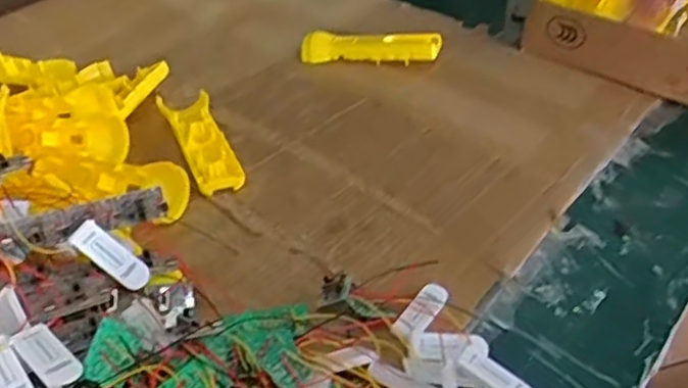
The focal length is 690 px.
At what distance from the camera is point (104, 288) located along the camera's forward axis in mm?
466

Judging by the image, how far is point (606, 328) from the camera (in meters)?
0.53

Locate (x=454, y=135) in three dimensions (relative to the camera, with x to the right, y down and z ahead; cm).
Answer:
(11.0, -5.8, 68.2)

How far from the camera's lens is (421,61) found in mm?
797

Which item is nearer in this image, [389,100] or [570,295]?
[570,295]

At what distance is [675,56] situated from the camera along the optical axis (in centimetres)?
73.2

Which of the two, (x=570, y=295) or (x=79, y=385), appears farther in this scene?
(x=570, y=295)

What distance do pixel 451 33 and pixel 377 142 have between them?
0.781 feet

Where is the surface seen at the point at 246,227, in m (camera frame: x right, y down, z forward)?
(-0.083, 0.028, 0.589)

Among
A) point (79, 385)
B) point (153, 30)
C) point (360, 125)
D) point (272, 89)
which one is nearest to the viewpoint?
point (79, 385)

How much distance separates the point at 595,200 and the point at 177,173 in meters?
0.38

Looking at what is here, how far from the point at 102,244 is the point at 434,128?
36.1cm

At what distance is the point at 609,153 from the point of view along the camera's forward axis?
695 millimetres

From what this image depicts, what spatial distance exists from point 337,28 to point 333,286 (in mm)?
476

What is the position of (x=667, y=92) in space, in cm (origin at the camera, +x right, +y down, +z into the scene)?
(36.8, -11.6, 78.3)

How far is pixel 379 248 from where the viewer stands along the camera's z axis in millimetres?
575

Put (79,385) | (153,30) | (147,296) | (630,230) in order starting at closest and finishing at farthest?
(79,385) → (147,296) → (630,230) → (153,30)

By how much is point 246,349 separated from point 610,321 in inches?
11.57

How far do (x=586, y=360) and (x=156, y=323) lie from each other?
0.31 meters

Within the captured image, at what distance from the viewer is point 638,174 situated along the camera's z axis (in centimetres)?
67.5

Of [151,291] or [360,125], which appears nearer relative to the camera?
[151,291]

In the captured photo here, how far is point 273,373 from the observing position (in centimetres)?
39.3

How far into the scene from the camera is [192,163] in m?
0.64
